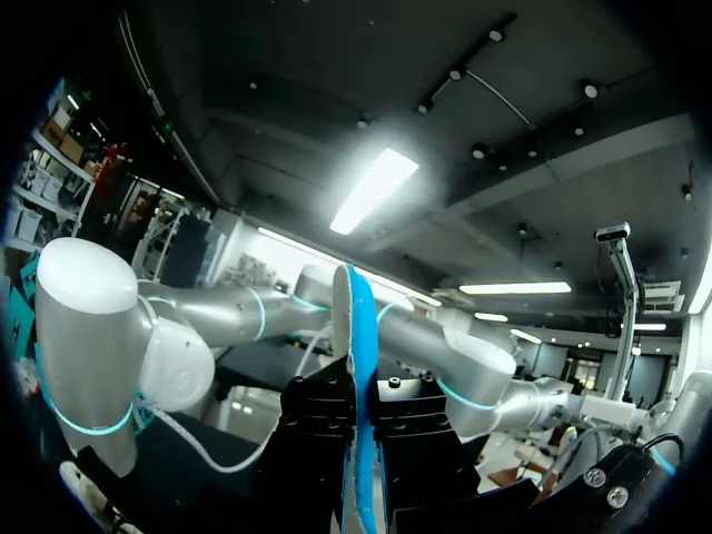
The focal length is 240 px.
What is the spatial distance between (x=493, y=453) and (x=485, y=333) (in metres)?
3.586

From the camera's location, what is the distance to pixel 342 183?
3.345 meters

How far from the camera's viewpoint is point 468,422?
0.328 m

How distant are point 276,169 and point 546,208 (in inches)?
160.68

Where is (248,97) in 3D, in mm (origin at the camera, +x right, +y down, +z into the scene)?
(-1454, -2249, 2111)

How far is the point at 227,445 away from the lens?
49.3cm

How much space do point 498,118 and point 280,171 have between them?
3.374 m

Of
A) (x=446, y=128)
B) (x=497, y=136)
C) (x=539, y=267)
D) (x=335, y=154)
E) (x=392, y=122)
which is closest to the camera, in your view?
(x=497, y=136)

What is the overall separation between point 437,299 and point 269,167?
14.707ft

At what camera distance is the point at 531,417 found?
368 mm

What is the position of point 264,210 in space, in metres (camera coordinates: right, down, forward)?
(-2.230, -1.421, 4.890)

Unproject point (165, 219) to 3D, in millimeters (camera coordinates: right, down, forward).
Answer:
(-4215, -1148, 3613)

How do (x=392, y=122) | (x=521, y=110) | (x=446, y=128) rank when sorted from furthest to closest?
(x=392, y=122)
(x=446, y=128)
(x=521, y=110)

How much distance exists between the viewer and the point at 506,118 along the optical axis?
1415 millimetres

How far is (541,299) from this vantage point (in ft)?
13.581

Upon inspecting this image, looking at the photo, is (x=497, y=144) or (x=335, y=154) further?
(x=335, y=154)

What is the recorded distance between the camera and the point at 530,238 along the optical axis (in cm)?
279.8

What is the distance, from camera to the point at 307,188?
3.830 metres

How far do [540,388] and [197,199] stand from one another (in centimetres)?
633.0

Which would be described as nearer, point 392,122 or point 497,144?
point 497,144

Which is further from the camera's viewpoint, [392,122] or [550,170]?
[392,122]

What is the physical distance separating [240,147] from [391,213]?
2.828 m

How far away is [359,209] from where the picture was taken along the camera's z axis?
2829 mm
